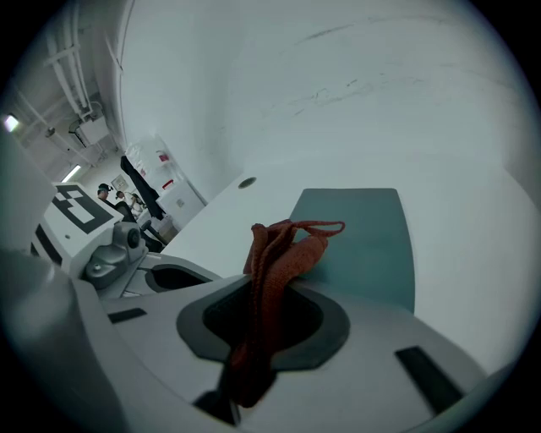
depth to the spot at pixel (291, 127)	32.0 centimetres
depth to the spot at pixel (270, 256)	9.6 centimetres
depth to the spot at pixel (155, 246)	93.1 centimetres
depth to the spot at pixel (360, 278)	9.3 centimetres
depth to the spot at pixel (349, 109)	21.7 centimetres
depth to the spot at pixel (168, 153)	83.0 centimetres
